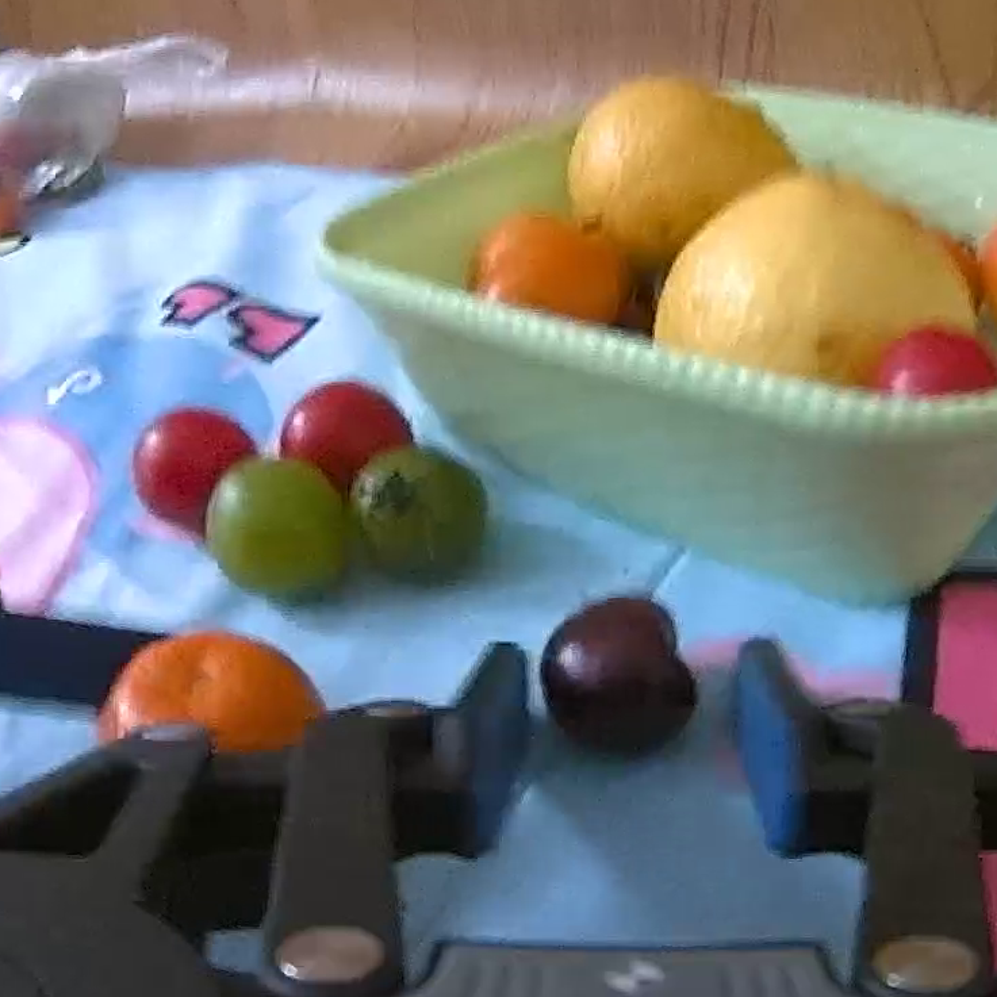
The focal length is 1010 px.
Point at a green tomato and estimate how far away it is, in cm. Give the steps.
Pixel: (279, 520)
Opposite edges: (277, 459), (277, 597)
Size in pixels = 597 - 459 = 138 px
Physical size: about 2.7 cm
Distance from the camera = focal length * physical size / size in pixels = 1010 * 2.7 / 138 = 19.8 cm
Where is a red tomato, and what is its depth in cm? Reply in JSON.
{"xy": [188, 447], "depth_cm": 20.7}
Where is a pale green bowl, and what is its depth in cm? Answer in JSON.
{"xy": [856, 495], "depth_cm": 16.0}
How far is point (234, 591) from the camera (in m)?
0.200
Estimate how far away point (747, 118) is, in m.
0.254
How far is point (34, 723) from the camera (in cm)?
17.0
